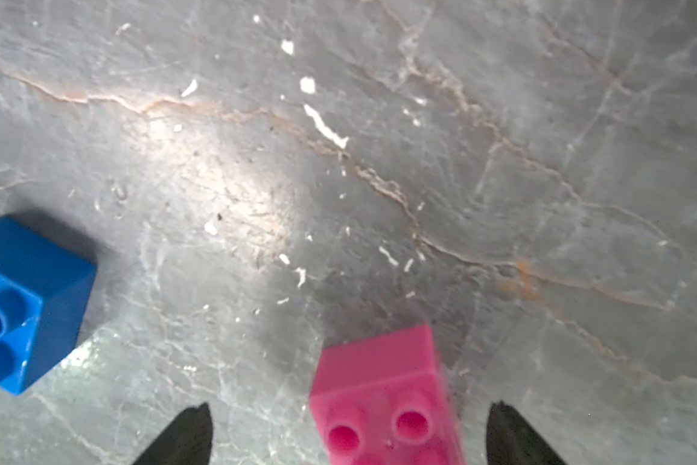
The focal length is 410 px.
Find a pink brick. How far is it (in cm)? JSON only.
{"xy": [379, 396], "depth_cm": 9.1}
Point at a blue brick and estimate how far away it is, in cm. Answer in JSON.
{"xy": [1, 288], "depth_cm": 10.2}
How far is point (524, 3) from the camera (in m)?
0.09
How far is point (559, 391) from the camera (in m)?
0.11
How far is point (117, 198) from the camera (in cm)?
11.3
